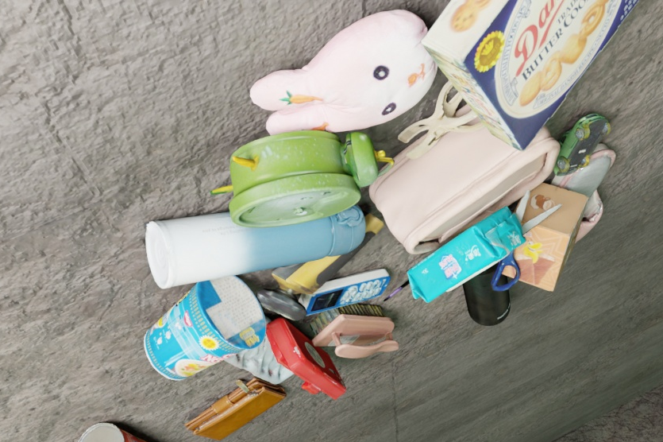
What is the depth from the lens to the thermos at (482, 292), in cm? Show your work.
Opposite edges: (477, 275), (499, 323)
Actual span parallel to the image plane ≈ 7.6 cm
Apparent span = √((499 − 477)² + (323 − 275)²) = 53 px
Focal length ≈ 730 px
Distance from the camera = focal length × actual span / apparent span = 730 × 7.6 / 53 = 104.7 cm
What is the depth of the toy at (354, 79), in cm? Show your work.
Opposite edges: (266, 127), (427, 30)
Actual span parallel to the image plane ≈ 15.8 cm
Apparent span = √((427 − 266)² + (127 − 30)²) = 188 px
Distance from the camera = focal length × actual span / apparent span = 730 × 15.8 / 188 = 61.4 cm
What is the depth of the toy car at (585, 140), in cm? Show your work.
Opposite edges: (599, 113), (557, 175)
Actual span parallel to the image plane ≈ 9.1 cm
Apparent span = √((599 − 557)² + (175 − 113)²) = 75 px
Distance from the camera = focal length × actual span / apparent span = 730 × 9.1 / 75 = 88.6 cm
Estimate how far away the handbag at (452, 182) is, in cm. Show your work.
Opposite edges: (386, 224), (547, 129)
Actual span parallel to the image plane ≈ 21.4 cm
Apparent span = √((547 − 386)² + (224 − 129)²) = 187 px
Distance from the camera = focal length × actual span / apparent span = 730 × 21.4 / 187 = 83.5 cm
